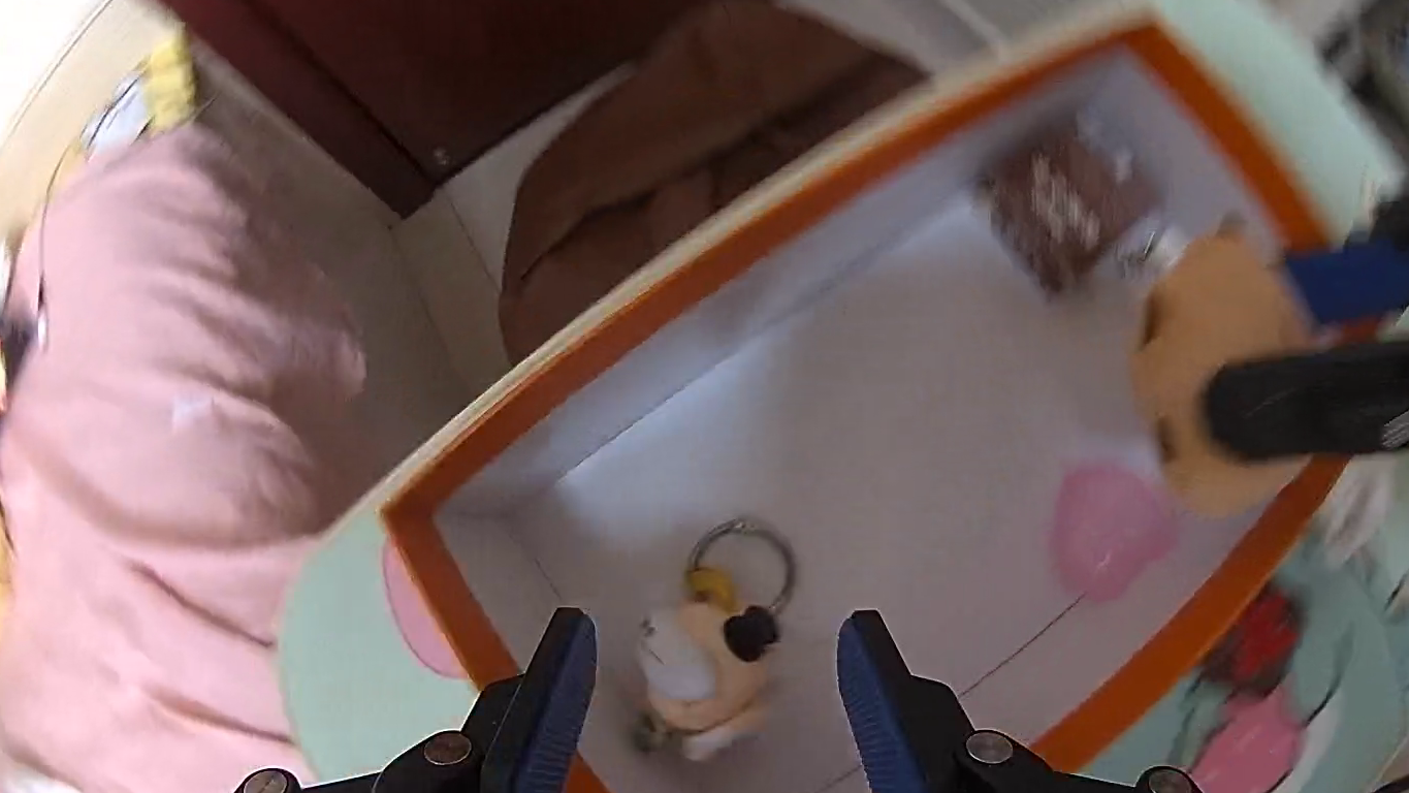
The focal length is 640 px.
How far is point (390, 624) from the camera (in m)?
0.191
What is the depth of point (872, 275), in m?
0.181
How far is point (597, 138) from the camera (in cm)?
59.1
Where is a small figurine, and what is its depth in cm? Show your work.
Position in the image: (701, 652)
Endpoints: (642, 623), (768, 650)
Span in the image = sqrt((768 - 642)^2 + (650 - 623)^2) = 129 px
Actual span ≈ 3.2 cm
Depth = focal length * actual span / span in the image = 640 * 3.2 / 129 = 15.9 cm
